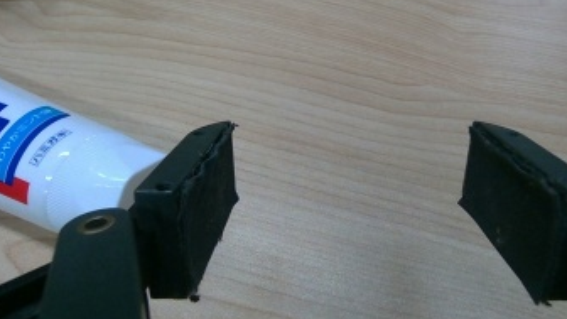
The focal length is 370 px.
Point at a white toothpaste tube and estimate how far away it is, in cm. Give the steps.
Location: (51, 167)
Edge pixels: (13, 213), (61, 109)
Size in pixels = √((61 − 13)² + (213 − 109)²) = 115 px
Actual size ≈ 3.8 cm
Depth = focal length × actual size / size in pixels = 370 × 3.8 / 115 = 12.2 cm
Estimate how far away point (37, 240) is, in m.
0.140
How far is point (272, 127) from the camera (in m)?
0.172
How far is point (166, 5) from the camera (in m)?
0.223
